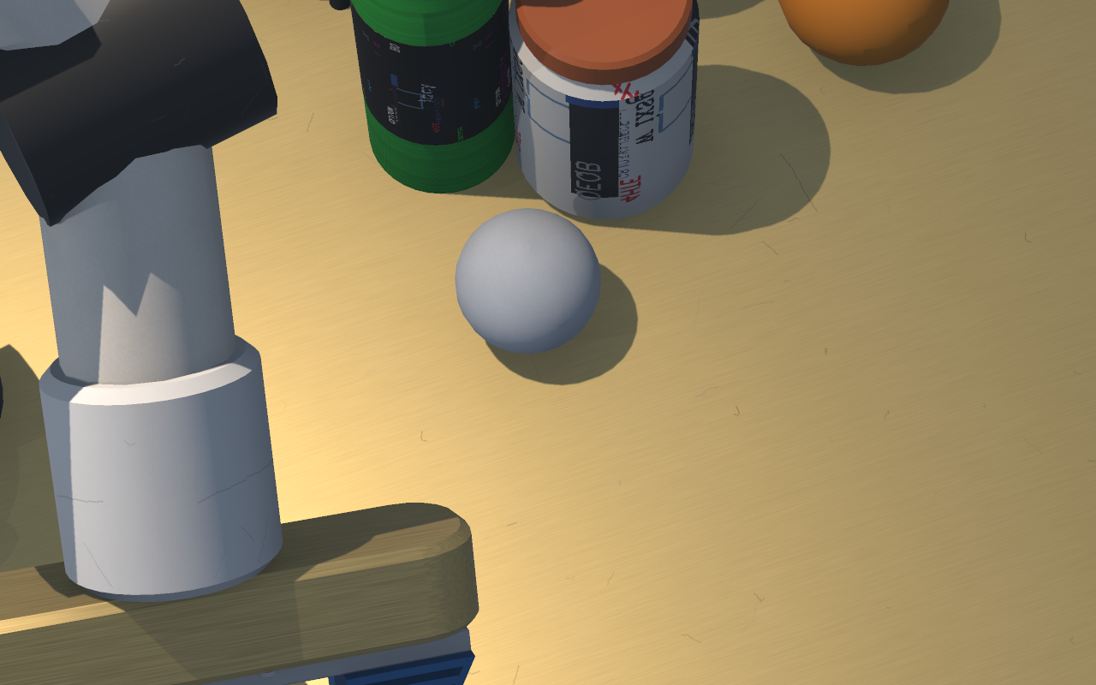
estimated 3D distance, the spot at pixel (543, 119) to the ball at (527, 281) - 0.06 m
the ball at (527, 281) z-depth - 1.21 m
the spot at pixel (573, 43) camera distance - 1.17 m
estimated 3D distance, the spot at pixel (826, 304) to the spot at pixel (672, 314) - 0.06 m
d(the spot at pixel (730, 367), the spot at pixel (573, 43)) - 0.15 m
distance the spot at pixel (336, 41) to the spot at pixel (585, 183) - 0.14 m
